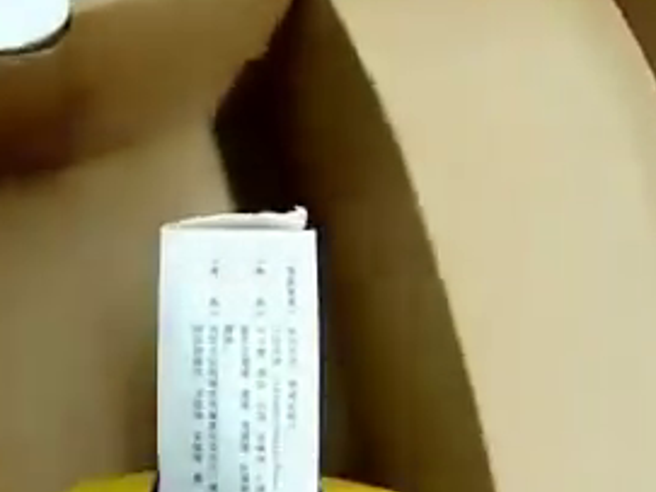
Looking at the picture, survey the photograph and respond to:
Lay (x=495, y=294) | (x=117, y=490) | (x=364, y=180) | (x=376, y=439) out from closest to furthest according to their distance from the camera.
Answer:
(x=117, y=490), (x=495, y=294), (x=364, y=180), (x=376, y=439)

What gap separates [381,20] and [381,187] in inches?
1.64

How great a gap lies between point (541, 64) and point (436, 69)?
45 mm

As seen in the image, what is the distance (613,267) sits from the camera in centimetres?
13.2

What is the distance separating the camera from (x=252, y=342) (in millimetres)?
90

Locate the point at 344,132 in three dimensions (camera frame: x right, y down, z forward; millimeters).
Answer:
(5, -30, 133)

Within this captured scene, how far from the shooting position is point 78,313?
0.558ft

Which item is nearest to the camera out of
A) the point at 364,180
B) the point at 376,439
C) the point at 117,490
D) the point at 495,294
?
the point at 117,490

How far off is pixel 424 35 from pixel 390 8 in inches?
0.43

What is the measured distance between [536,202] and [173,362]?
94mm

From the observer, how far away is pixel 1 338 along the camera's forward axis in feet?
0.527

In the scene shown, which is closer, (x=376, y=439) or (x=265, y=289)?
(x=265, y=289)

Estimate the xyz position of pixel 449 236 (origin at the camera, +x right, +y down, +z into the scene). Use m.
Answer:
(0.026, -0.002, 0.109)

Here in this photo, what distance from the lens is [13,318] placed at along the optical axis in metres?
0.163

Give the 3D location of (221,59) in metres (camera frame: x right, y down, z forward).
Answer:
(-0.031, -0.059, 0.150)

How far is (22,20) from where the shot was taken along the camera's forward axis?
10.4 cm

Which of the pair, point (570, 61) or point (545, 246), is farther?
point (570, 61)

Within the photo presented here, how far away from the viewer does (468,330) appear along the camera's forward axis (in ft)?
0.346

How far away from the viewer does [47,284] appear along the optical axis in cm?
16.9

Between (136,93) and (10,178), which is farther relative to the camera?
(10,178)

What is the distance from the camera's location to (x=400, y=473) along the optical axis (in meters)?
0.142

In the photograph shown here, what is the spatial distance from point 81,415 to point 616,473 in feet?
0.586
